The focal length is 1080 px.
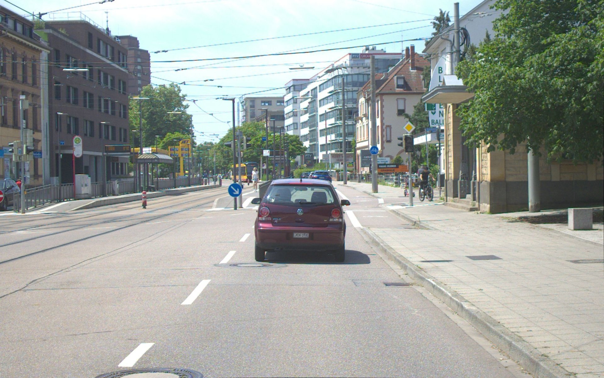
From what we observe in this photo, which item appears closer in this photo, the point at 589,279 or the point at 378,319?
the point at 378,319

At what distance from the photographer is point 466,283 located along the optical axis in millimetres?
14536

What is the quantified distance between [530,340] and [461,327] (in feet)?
6.04

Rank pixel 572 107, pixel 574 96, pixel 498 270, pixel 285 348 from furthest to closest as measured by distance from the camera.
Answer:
pixel 572 107, pixel 574 96, pixel 498 270, pixel 285 348

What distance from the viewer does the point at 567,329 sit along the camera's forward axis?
32.7 feet

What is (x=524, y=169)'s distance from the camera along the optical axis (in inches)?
1384

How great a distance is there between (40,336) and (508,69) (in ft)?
63.3

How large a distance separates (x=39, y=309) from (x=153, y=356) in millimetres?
4335

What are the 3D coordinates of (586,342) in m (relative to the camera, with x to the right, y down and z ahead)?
(2.43, 1.32, 9.15)

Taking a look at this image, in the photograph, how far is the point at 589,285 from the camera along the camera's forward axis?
44.5 ft

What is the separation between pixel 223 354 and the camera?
30.0 feet

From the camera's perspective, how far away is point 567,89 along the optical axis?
2654cm

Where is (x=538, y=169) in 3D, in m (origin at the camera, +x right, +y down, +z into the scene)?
(7.64, -0.48, 34.48)

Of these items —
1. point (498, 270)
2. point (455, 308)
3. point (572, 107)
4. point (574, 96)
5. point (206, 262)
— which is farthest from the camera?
point (572, 107)

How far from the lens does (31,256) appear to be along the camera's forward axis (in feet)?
71.8

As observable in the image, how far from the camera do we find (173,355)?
29.8ft

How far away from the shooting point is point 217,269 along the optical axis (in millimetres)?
17371

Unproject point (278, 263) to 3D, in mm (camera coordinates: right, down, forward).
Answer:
(-377, 1350, 18756)

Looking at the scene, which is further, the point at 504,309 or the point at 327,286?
the point at 327,286

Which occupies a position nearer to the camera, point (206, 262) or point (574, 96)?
point (206, 262)

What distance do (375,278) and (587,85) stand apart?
12.8 m

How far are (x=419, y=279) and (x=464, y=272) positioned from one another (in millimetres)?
721

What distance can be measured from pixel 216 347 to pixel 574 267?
323 inches
